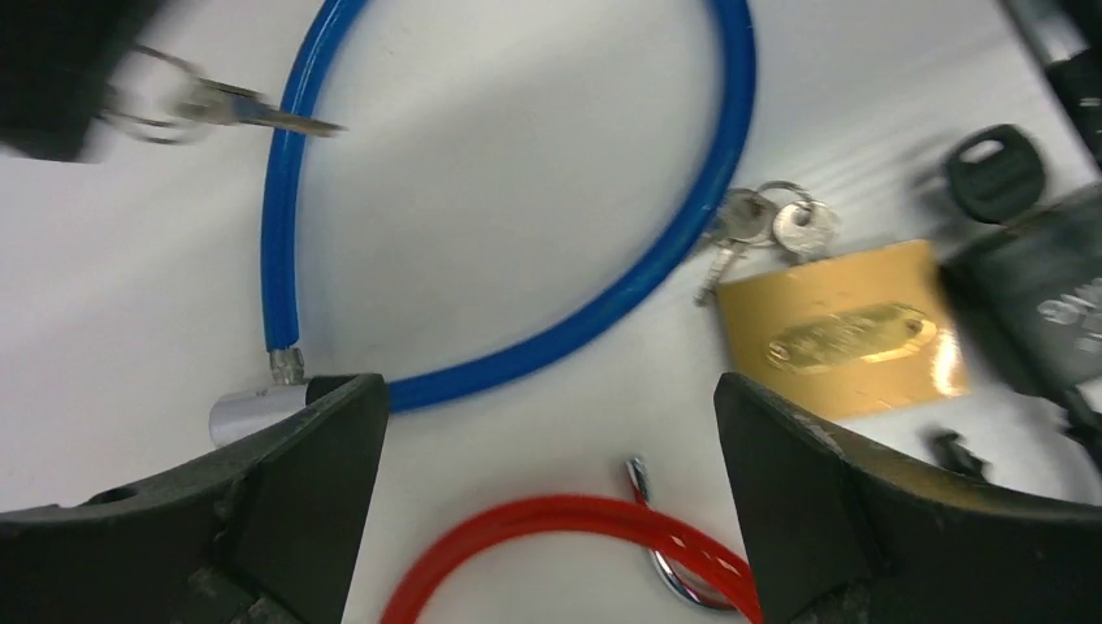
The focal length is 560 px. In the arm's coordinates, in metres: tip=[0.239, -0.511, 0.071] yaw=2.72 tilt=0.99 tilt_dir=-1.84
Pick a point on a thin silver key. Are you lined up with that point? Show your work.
Thin silver key: pixel (805, 224)
Where the gripper would land if it went straight down: (588, 378)
Offset right in the image: about 0.075 m
Offset up in the image: about 0.052 m
Image right, in the arm's axes = (cos(yaw), sin(yaw)) = (cos(2.72), sin(2.72)) = (-0.912, 0.409)
Image up, in the arm's axes = (-sin(yaw), cos(yaw)) = (-0.409, -0.912)
Move = offset right * image right + offset up * image up = 0.075 * (-0.912, 0.409) + 0.052 * (-0.409, -0.912) = (-0.090, -0.017) m
Goal = tip + move = (0.239, -0.511) + (-0.090, -0.017) = (0.149, -0.528) m
Distance to move = sqrt((-0.090)^2 + (-0.017)^2) = 0.092 m
Lined up (within 0.02 m)? 0.092 >= 0.02, so no
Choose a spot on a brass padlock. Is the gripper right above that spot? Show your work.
Brass padlock: pixel (844, 341)
Where the gripper would land if it went straight down: (588, 378)
Offset right in the image: about 0.084 m
Offset up in the image: about 0.013 m
Image right, in the arm's axes = (cos(yaw), sin(yaw)) = (cos(2.72), sin(2.72)) = (-0.912, 0.409)
Image up, in the arm's axes = (-sin(yaw), cos(yaw)) = (-0.409, -0.912)
Move = offset right * image right + offset up * image up = 0.084 * (-0.912, 0.409) + 0.013 * (-0.409, -0.912) = (-0.082, 0.022) m
Goal = tip + move = (0.239, -0.511) + (-0.082, 0.022) = (0.157, -0.489) m
Distance to move = sqrt((-0.082)^2 + 0.022^2) = 0.085 m
Lined up (within 0.02 m)? 0.085 >= 0.02, so no
